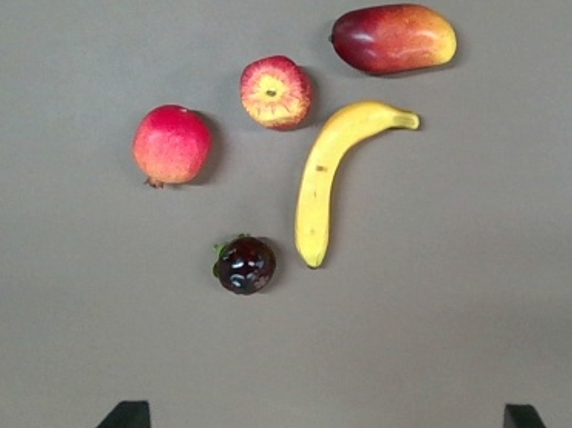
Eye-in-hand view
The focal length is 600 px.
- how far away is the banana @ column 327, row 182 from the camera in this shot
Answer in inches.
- Approx. 23.8 inches.
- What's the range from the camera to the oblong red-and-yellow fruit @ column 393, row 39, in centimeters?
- Approx. 56.0 centimeters.
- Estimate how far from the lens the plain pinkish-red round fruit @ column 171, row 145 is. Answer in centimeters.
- Approx. 60.1 centimeters.
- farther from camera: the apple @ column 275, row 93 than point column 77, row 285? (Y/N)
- N.
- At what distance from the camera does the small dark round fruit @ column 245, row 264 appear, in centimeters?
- Approx. 61.9 centimeters.
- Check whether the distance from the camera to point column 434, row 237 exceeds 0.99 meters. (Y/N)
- N.
